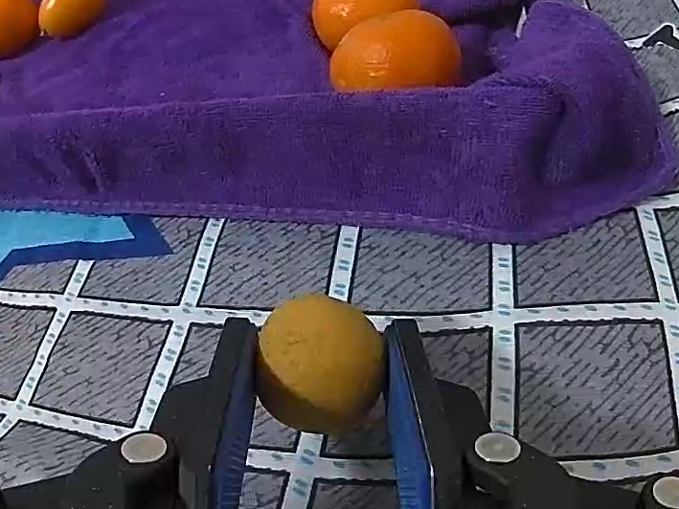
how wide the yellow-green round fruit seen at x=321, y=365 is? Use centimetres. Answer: 2.4 cm.
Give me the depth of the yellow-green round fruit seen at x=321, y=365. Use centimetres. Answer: 10.5 cm.
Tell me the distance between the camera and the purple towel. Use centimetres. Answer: 24.5 cm.
